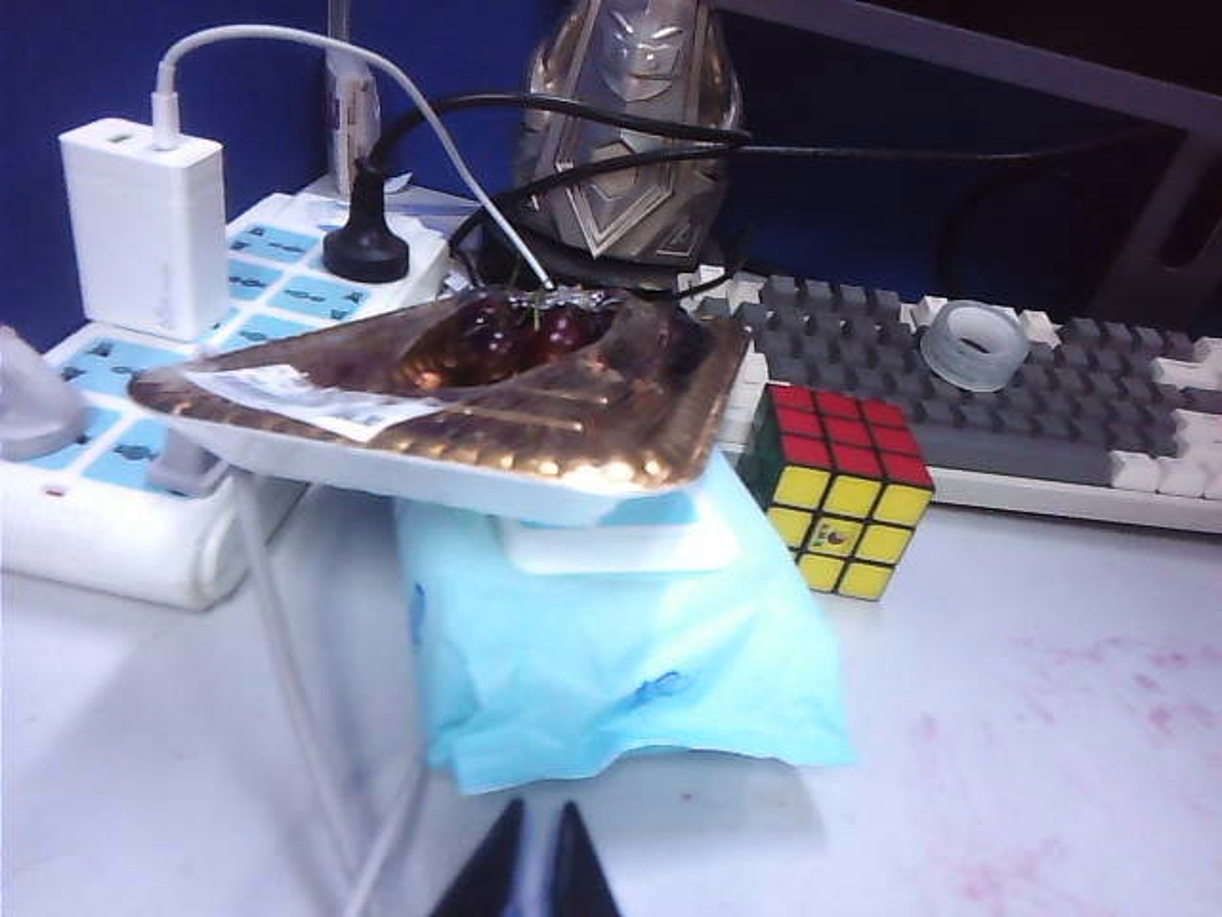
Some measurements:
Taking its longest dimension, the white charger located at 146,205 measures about 73 mm.
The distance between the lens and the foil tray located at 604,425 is 219 mm.
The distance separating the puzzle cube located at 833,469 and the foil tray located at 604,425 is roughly 119 mm.
